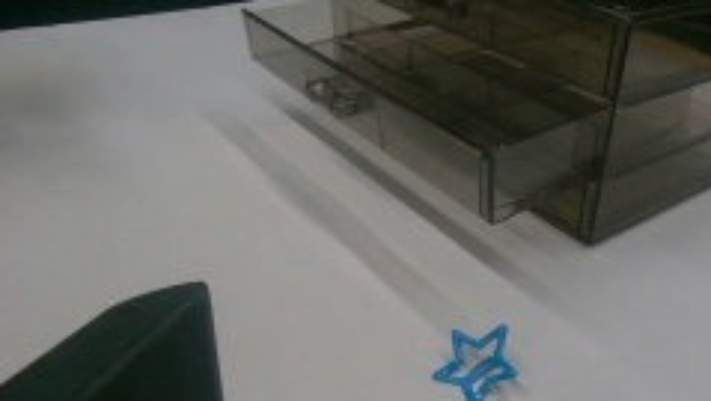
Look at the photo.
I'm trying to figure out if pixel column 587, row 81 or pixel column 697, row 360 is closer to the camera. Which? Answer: pixel column 697, row 360
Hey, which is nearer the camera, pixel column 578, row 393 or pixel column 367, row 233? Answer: pixel column 578, row 393
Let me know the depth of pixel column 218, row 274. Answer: around 28.7 cm
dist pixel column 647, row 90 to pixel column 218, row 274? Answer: around 19.7 cm
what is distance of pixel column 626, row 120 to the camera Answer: around 25.9 cm
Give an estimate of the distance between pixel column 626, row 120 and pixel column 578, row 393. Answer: around 11.7 cm
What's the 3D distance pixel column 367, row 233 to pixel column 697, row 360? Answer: around 15.7 cm
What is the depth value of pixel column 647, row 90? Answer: around 25.9 cm
